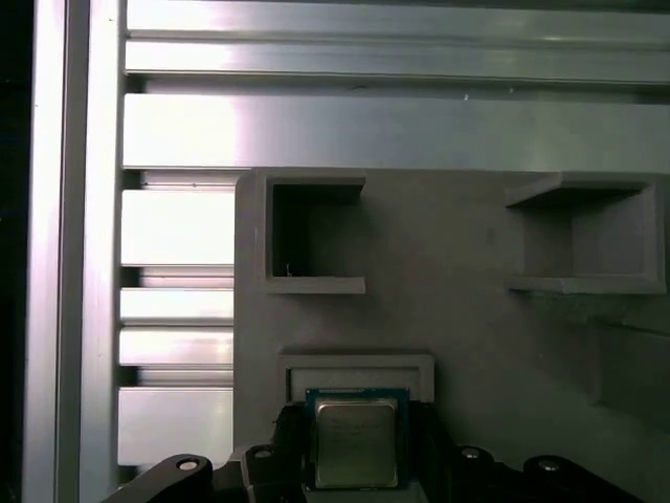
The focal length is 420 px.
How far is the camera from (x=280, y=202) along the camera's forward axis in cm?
13.8

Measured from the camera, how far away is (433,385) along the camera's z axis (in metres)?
0.152

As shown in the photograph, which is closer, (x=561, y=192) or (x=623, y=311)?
(x=561, y=192)

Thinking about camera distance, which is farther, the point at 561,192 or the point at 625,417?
the point at 625,417

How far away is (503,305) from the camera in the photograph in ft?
0.540

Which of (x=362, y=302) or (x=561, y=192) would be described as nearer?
(x=561, y=192)

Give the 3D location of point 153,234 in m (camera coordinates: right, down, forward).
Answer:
(-0.074, -0.009, 0.168)

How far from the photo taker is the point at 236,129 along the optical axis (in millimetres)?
170

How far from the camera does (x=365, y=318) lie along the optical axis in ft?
0.535

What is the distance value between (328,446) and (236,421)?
0.038 meters

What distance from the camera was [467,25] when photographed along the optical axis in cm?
17.5

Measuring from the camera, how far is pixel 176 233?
168mm

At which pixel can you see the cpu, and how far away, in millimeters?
(356, 440), 146 millimeters

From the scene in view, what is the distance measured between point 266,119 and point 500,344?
0.431 ft

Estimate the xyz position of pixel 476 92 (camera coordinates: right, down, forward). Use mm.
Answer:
(60, -70, 175)

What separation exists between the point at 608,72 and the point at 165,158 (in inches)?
7.54

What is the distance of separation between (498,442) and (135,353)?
150 millimetres

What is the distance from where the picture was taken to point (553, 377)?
164 mm
